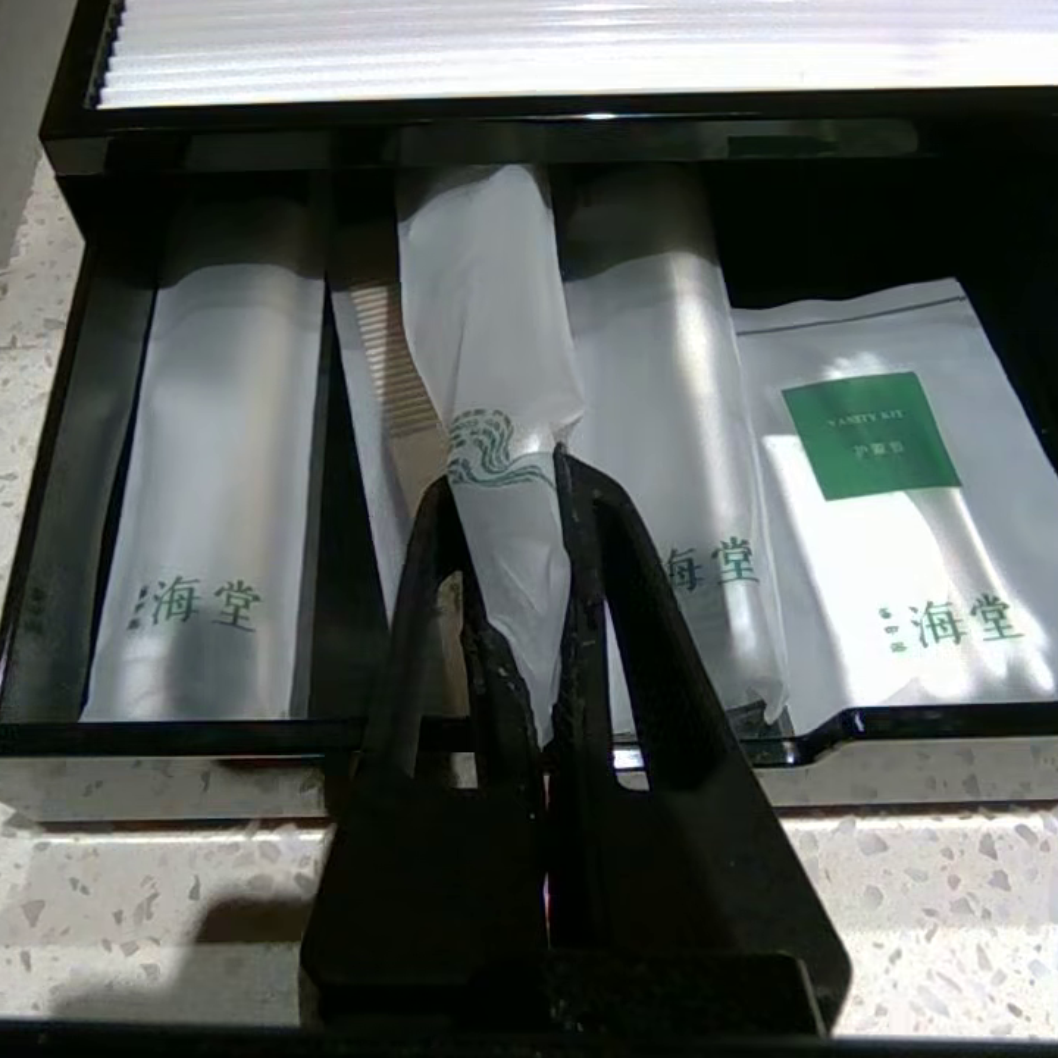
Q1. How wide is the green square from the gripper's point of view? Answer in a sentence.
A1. For the green square, the width is 28 millimeters.

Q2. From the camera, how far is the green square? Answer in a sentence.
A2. In camera coordinates, the green square has a depth of 194 millimeters.

